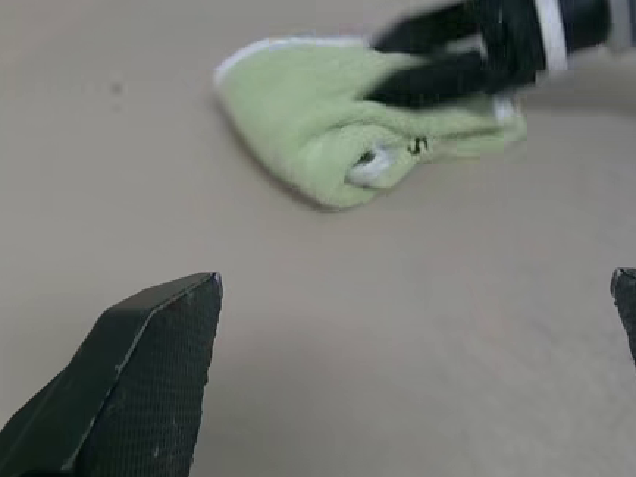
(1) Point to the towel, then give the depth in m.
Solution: x=334, y=132, 0.300 meters
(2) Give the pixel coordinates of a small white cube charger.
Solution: I can't answer that: there isn't a small white cube charger in the photo.
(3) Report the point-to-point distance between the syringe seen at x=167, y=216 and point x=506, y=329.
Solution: I can't spot any syringe.
